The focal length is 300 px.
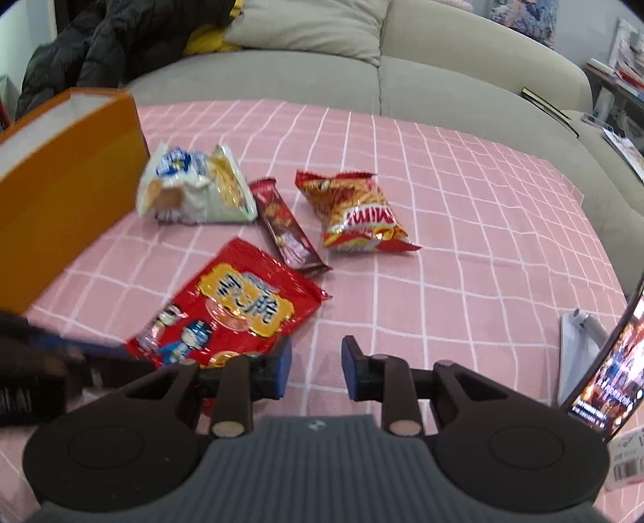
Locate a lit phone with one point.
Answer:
[604,370]

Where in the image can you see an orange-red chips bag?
(358,213)

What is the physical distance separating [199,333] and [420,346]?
143 mm

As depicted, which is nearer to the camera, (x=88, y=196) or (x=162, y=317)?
(x=162, y=317)

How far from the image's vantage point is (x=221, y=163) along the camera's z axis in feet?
0.795

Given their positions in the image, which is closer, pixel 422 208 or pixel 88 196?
pixel 88 196

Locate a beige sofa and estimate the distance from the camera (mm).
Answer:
(443, 89), 584 mm

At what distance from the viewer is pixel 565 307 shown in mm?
221

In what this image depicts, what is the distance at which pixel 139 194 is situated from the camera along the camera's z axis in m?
0.213

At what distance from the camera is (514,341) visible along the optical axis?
0.648ft

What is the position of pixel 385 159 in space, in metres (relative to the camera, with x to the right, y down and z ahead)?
(0.080, -0.135, 0.339)

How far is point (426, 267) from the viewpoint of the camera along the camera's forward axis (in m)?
0.238

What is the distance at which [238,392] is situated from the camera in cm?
7.2

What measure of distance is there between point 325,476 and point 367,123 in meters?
0.456

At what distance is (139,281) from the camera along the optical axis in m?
0.210

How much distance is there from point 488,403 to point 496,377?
0.503 ft

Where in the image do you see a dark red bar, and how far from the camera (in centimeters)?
(286, 225), 23.8 centimeters

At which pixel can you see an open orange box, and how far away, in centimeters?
[69, 177], 17.7 centimeters

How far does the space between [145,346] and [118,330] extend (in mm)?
51

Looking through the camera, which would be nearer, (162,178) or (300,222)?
(162,178)

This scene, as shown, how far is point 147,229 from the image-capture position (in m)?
0.243

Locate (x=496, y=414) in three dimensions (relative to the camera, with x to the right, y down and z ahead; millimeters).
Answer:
(42, 33, 56)

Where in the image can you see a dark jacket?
(101, 52)
